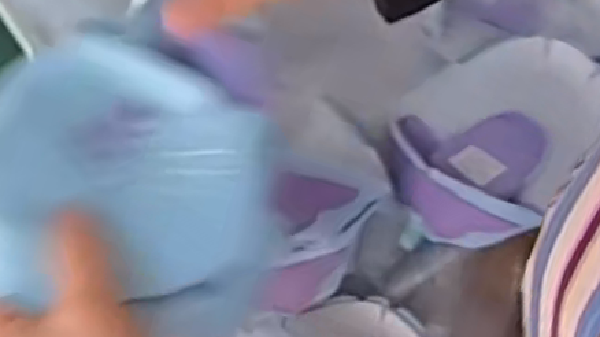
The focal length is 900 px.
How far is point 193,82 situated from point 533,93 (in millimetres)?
321

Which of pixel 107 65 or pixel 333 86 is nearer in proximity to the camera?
pixel 107 65

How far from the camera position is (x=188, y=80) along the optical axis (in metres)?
0.42

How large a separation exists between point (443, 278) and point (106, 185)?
308 millimetres

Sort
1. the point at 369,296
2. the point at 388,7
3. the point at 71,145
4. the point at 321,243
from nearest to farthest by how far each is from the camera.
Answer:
the point at 71,145, the point at 388,7, the point at 321,243, the point at 369,296

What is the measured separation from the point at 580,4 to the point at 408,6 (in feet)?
0.78

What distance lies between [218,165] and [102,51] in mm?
76

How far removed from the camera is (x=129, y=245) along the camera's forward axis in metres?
0.41

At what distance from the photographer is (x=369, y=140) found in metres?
0.64

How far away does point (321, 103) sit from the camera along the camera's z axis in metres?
0.67

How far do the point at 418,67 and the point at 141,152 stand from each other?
1.049ft

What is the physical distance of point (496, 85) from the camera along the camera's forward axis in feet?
2.18

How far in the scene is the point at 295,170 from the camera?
1.906 feet

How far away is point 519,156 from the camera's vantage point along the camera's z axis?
63.2 cm

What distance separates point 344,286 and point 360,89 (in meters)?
0.15

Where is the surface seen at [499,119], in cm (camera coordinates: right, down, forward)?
(14.6, -3.6, 65.5)

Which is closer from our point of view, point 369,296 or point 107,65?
point 107,65

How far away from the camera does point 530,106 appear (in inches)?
25.52

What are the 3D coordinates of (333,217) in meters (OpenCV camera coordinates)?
(0.022, 0.032, 0.586)

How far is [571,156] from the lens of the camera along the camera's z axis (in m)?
0.61

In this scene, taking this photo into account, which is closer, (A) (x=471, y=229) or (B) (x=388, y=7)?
(B) (x=388, y=7)

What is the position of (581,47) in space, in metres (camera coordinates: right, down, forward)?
(0.208, -0.090, 0.658)

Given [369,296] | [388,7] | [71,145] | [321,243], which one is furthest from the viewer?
[369,296]
